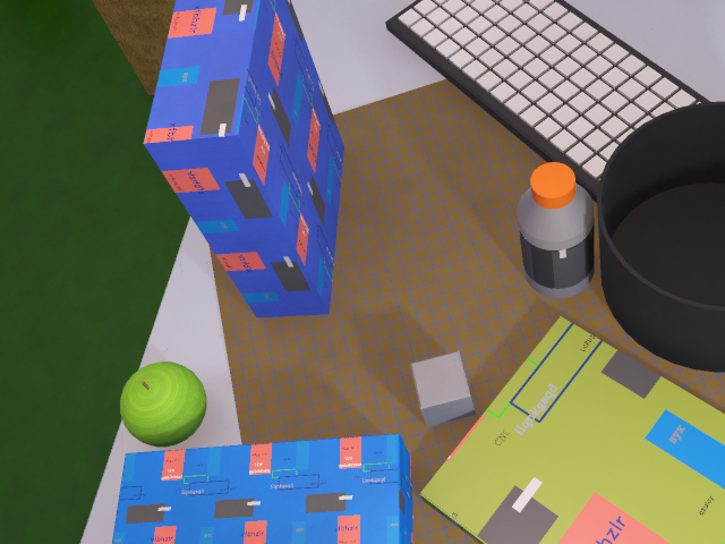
Give an estimate of the distance between the bottle at (556, 232) and the keyboard at (544, 75). Answer in cm.

approx 21.9 cm

When you look at this picture and think about how far things are from the camera, which would you say is nearer, the box at (252, 149) or the keyboard at (544, 75)?

It's the box.

When you look at this picture and think about how far things are from the camera, which would you say is nearer, pixel (327, 84) or the bottle at (556, 232)?

The bottle at (556, 232) is closest.

